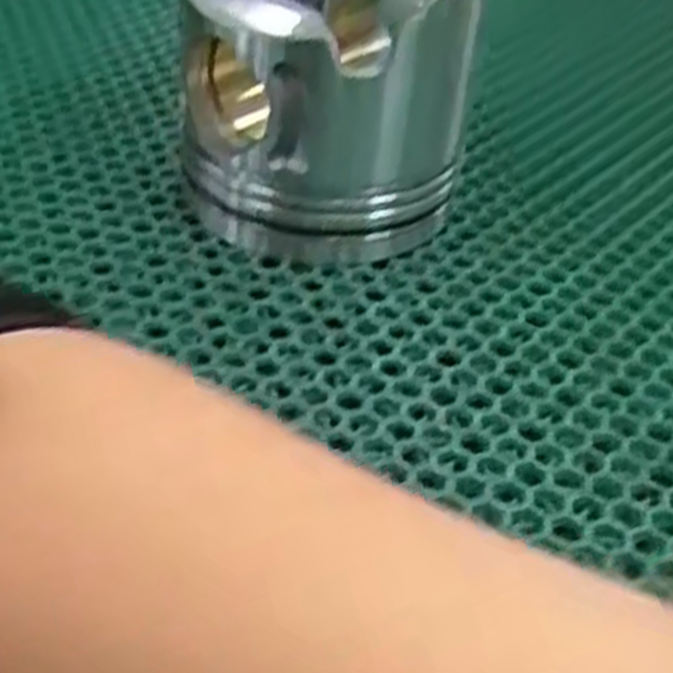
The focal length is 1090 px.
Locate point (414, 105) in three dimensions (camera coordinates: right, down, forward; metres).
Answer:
(0.027, -0.081, 0.400)

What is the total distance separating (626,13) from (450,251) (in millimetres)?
426

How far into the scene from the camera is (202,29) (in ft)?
1.29

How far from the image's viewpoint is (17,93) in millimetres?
747

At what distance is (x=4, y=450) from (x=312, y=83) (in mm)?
281

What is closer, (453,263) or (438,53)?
(438,53)

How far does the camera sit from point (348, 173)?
40.7 cm

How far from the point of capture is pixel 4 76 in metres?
0.72

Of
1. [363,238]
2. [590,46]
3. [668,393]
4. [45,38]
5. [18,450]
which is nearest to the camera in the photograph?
[18,450]

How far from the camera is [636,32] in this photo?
78.7 cm

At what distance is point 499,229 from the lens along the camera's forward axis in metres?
0.45

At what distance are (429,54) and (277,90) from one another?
0.175ft

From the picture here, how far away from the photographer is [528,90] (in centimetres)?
80.2

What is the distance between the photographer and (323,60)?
0.37 metres

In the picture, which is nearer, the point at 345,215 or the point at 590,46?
the point at 345,215

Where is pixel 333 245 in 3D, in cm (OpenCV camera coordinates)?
(-0.2, -3.4, 42.8)

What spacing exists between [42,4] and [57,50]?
0.188 feet

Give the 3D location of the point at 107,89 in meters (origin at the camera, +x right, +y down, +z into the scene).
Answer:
(-0.160, -0.170, 0.769)

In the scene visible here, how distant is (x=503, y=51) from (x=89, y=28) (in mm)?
285

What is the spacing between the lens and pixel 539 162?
2.730 feet

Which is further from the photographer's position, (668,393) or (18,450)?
(668,393)

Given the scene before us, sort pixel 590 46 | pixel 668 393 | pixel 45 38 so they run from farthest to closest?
pixel 590 46 > pixel 45 38 > pixel 668 393

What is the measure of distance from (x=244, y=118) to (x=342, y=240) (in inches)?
2.30
